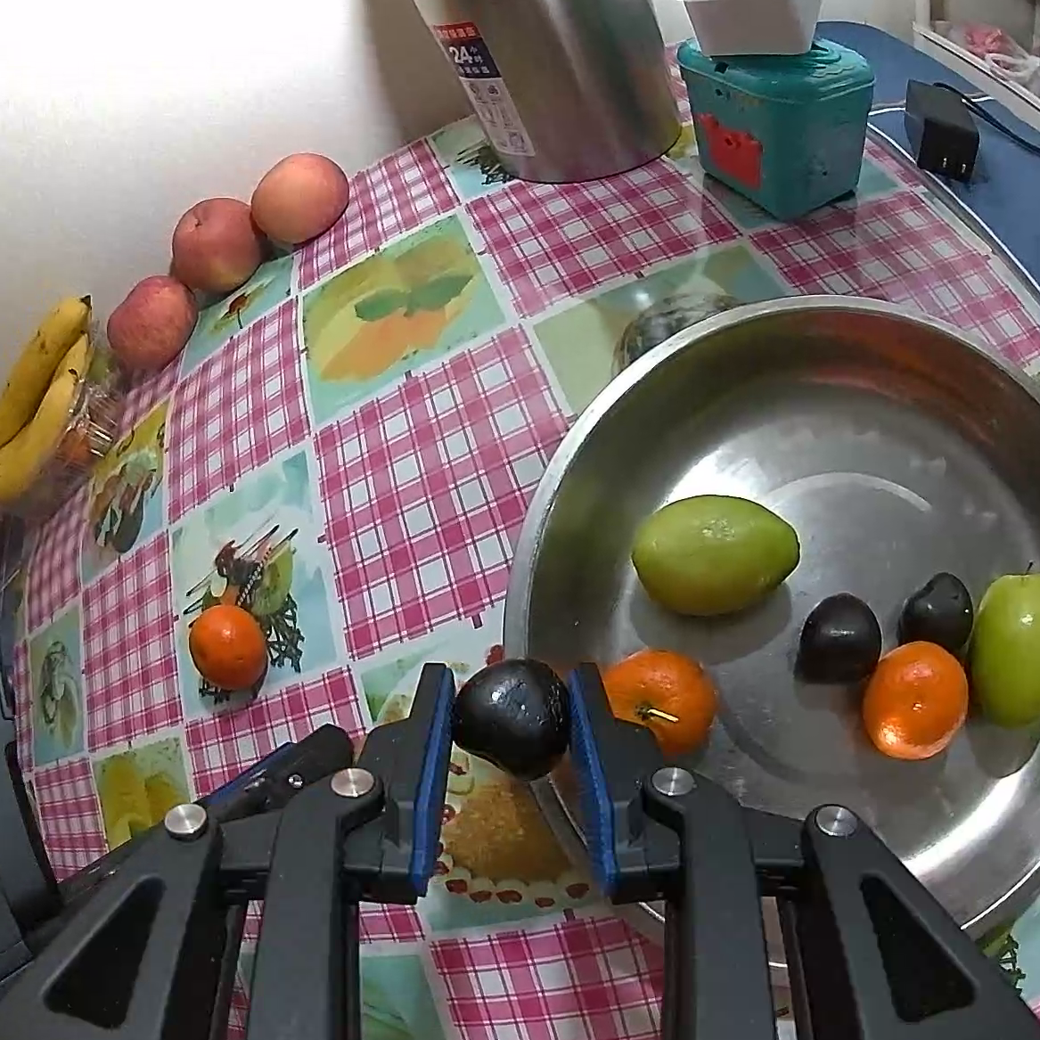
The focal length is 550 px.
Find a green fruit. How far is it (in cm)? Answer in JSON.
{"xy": [711, 552], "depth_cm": 15.2}
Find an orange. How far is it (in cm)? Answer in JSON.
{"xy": [914, 700], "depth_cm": 11.9}
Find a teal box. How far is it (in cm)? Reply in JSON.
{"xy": [781, 126], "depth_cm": 16.0}
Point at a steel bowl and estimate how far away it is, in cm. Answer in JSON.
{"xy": [909, 455], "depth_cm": 16.6}
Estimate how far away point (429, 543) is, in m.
0.228
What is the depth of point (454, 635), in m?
0.211
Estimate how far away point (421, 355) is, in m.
0.261
